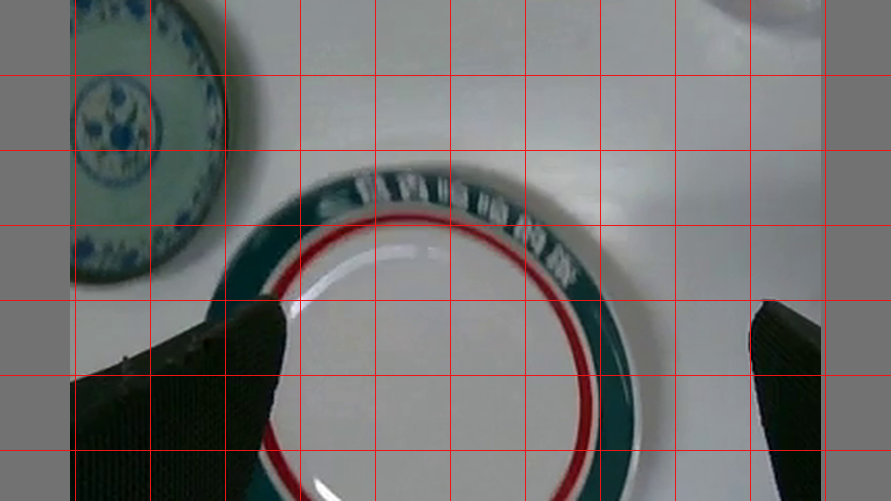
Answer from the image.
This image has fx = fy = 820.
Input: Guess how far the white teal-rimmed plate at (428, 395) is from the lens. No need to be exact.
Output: Approximately 354 mm
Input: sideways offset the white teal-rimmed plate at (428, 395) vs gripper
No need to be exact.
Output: Left 46 mm
